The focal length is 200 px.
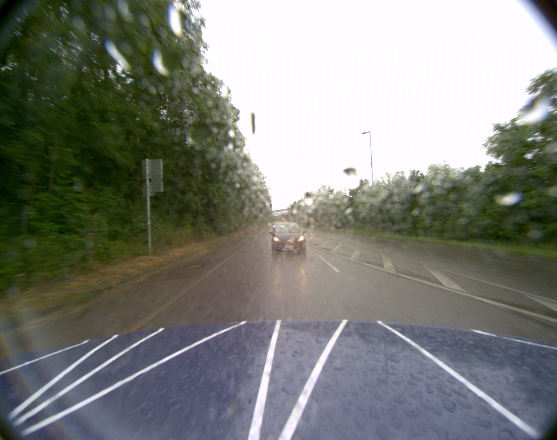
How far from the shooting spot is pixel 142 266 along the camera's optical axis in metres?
7.02

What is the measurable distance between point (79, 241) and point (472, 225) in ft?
54.7

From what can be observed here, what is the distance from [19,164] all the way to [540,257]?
15065 mm

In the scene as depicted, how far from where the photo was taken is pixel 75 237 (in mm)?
5166

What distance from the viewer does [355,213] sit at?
2612 centimetres

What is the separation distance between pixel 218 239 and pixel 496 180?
17.6 meters

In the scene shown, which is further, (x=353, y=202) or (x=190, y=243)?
(x=353, y=202)

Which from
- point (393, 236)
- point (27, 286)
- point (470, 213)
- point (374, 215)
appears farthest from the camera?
point (374, 215)

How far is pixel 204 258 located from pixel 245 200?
65.1 ft

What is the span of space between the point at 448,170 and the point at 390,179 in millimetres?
5573

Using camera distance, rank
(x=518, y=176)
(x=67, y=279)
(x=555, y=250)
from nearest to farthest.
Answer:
(x=67, y=279) < (x=555, y=250) < (x=518, y=176)

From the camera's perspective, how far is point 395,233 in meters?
17.0

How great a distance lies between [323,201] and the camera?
40498mm

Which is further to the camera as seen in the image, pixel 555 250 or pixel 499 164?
pixel 499 164

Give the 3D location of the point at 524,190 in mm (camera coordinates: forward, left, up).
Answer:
(8371, -10495, 1335)

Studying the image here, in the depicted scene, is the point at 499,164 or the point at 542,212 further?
the point at 499,164

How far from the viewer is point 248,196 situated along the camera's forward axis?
31.6m

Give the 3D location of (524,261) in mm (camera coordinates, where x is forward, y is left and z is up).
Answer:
(6692, -8390, -1339)

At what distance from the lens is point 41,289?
14.1ft

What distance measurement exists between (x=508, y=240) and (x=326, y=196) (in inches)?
1187

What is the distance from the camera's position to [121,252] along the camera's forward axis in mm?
6930

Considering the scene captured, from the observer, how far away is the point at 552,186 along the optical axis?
885 cm

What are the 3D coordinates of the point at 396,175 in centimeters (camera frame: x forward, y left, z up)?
(1657, -988, 395)
